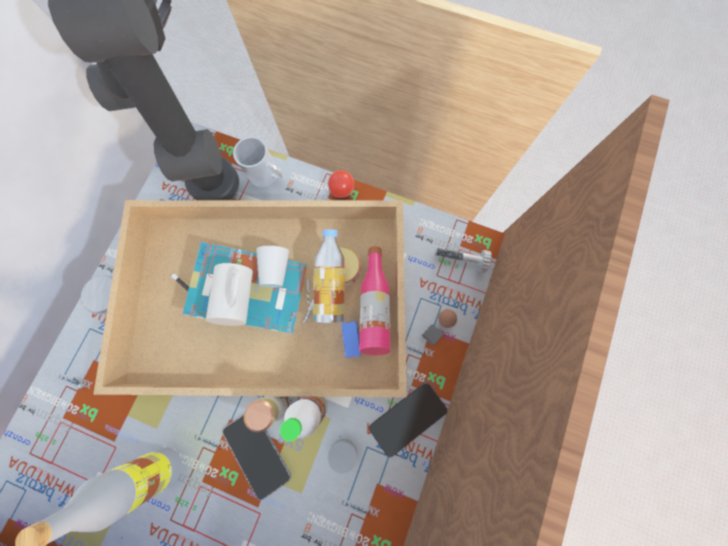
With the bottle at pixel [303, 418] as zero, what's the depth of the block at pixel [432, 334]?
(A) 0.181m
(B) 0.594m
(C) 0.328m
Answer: (A) 0.181m
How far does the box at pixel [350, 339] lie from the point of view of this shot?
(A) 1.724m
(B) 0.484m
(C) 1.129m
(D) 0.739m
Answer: (D) 0.739m
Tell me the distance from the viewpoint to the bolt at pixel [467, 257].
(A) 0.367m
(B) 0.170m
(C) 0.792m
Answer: (C) 0.792m
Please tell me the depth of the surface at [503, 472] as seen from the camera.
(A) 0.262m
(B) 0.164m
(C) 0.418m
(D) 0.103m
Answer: (C) 0.418m
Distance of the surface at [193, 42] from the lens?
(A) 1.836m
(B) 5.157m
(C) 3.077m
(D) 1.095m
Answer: (A) 1.836m
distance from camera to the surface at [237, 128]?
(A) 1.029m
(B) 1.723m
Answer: (B) 1.723m
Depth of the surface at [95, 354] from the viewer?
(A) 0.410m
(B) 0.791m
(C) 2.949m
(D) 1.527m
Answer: (B) 0.791m
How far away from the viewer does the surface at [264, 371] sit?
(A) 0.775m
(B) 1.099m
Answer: (A) 0.775m
